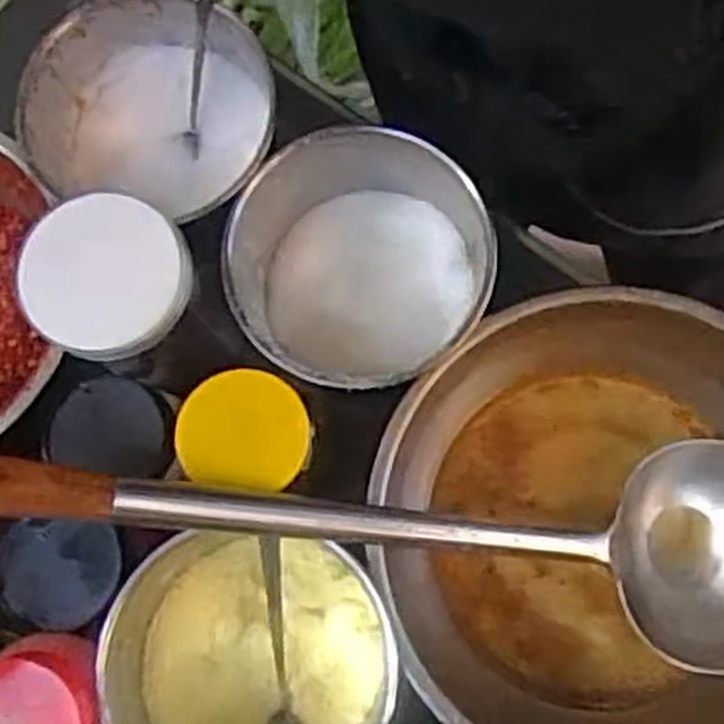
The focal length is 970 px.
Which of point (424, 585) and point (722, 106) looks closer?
point (722, 106)

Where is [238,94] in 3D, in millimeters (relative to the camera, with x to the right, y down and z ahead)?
(-80, -176, 633)

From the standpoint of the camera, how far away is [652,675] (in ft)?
1.905

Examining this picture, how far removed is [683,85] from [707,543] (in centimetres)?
27.8

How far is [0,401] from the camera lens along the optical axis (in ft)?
2.071

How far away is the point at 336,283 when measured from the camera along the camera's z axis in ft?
2.118

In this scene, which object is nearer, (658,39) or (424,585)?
(658,39)

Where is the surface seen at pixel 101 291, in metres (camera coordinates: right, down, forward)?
(-0.133, -0.037, 0.504)

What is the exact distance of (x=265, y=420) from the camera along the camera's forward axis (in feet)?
1.745

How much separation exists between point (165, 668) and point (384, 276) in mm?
273

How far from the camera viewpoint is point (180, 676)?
0.580m

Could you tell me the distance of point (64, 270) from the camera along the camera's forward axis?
0.502m

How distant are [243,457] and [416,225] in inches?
8.05

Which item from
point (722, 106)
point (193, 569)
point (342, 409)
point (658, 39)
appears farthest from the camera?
point (342, 409)

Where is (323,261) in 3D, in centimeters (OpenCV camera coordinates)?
(-2.5, -6.8, 64.9)

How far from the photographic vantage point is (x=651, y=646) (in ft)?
1.901

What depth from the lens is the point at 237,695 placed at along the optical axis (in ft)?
1.967

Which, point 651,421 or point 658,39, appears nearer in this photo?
point 658,39

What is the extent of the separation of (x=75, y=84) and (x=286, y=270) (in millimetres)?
186

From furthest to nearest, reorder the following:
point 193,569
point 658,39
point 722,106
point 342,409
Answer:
point 342,409, point 193,569, point 722,106, point 658,39

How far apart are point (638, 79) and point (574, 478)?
0.264 meters

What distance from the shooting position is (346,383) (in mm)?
549

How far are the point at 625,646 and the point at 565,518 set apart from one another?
88 millimetres
